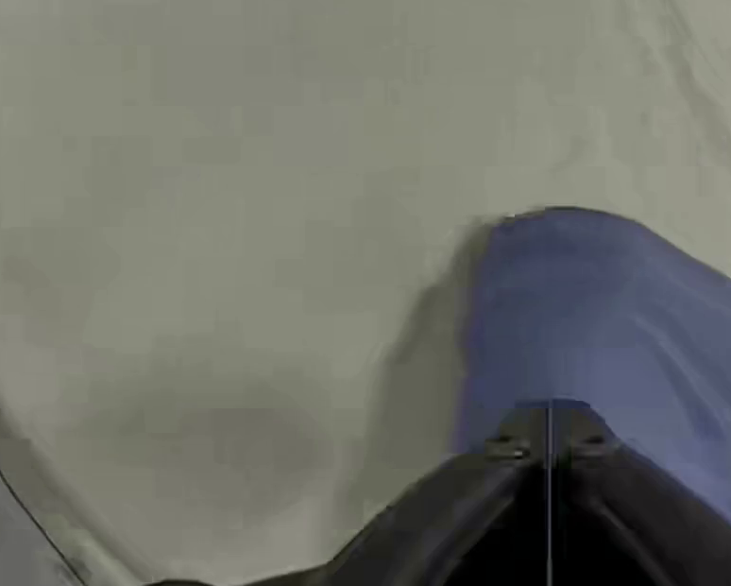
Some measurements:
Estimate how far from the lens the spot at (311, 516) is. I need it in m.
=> 0.214 metres
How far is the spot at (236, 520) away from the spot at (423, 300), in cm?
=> 13.3 centimetres
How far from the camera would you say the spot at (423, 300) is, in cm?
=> 26.3 centimetres
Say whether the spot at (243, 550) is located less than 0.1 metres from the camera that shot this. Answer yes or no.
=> no
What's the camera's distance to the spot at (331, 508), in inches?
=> 8.5 inches
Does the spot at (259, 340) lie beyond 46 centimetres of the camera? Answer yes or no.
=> no
